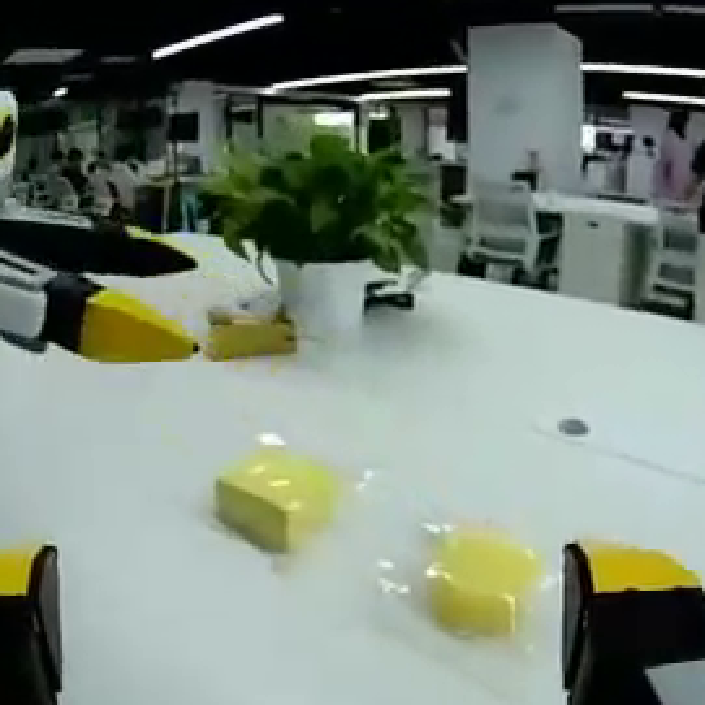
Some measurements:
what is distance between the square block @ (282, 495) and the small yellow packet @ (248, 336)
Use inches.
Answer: roughly 16.1 inches
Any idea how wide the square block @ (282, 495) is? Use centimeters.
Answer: roughly 9.5 centimeters
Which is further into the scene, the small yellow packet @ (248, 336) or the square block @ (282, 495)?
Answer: the small yellow packet
